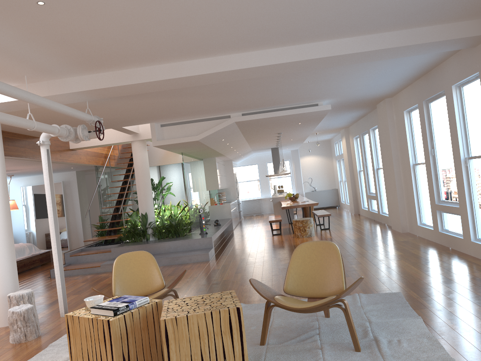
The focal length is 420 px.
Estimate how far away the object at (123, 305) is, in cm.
314.5
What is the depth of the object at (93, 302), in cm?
324.5
